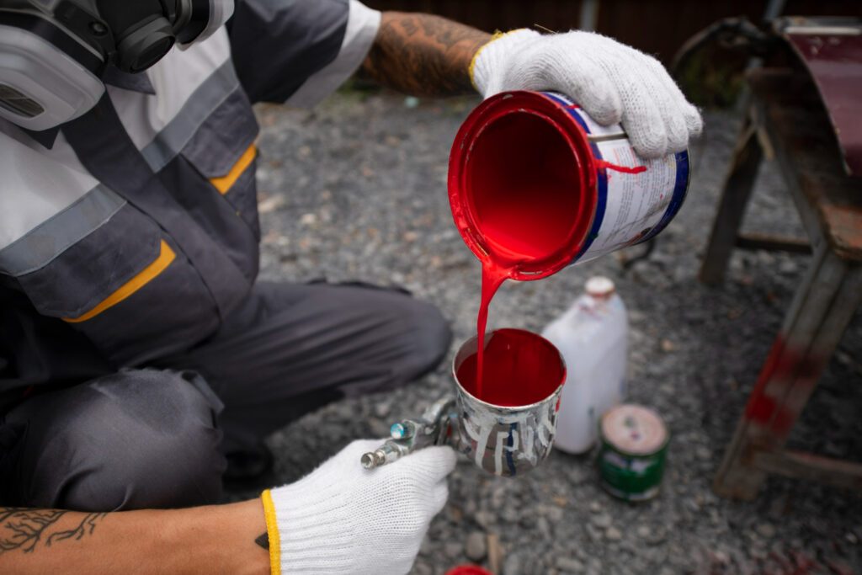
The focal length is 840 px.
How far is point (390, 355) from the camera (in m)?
1.10
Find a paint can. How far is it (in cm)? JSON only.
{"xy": [555, 184], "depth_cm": 73.0}
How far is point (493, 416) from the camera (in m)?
0.69
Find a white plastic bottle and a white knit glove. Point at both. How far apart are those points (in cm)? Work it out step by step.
White plastic bottle: at (590, 363), depth ≈ 103.3 cm
White knit glove: at (593, 82), depth ≈ 63.2 cm
Difference in the image plane ≈ 25.7 cm
Depth difference = 103.3 − 63.2 = 40.1 cm
Total distance = √(difference in the image plane² + depth difference²) = √(25.7² + 40.1²) = 47.6 cm
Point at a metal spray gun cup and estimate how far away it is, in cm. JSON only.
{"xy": [486, 419], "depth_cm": 69.8}
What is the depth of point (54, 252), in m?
0.76
